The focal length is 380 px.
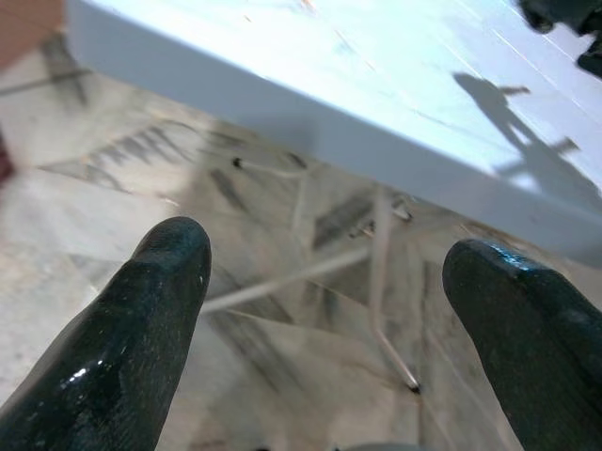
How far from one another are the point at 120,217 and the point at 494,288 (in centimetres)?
99.4

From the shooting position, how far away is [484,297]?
0.281ft

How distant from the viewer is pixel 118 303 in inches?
2.47

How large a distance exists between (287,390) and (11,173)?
0.828m

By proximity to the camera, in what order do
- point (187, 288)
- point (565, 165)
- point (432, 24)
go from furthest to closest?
point (432, 24) > point (565, 165) > point (187, 288)

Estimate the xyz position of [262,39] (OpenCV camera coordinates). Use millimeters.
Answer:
(-28, -120, 244)

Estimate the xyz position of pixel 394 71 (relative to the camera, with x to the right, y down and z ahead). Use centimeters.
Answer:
(6.6, -11.6, 28.3)

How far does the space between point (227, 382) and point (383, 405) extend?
382mm

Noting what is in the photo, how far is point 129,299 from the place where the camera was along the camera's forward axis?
0.064 m

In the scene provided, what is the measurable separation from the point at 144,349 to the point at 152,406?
13 millimetres

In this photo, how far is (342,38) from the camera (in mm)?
283

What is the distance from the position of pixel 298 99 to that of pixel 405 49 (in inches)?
5.35

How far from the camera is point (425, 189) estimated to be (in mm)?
269

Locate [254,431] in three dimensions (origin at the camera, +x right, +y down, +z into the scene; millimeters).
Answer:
(-111, 443, 814)

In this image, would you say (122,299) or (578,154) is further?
(578,154)

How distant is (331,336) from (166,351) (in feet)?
3.072

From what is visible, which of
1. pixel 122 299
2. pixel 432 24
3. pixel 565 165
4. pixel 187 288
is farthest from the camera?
pixel 432 24

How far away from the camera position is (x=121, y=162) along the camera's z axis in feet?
3.368

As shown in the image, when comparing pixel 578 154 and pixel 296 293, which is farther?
pixel 296 293

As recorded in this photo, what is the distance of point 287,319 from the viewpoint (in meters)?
0.949

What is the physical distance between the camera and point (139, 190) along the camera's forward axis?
998mm

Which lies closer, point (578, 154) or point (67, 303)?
point (578, 154)

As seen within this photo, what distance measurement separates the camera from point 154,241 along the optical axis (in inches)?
3.36
